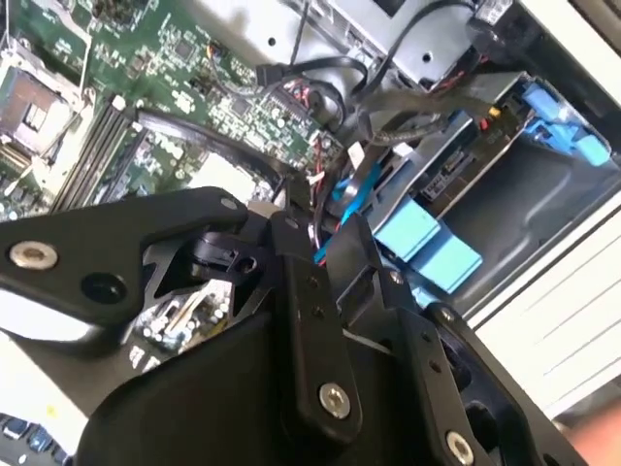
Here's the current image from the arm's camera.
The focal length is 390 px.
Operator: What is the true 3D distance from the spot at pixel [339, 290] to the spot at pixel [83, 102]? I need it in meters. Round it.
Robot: 0.29 m
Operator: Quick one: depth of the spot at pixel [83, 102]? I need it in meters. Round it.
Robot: 0.30 m
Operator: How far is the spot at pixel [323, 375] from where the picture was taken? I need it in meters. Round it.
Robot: 0.07 m
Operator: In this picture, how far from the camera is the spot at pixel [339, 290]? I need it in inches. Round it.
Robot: 5 in
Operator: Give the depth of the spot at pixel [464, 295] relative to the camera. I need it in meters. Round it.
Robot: 0.22 m
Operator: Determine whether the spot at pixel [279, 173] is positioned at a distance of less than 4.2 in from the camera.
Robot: no
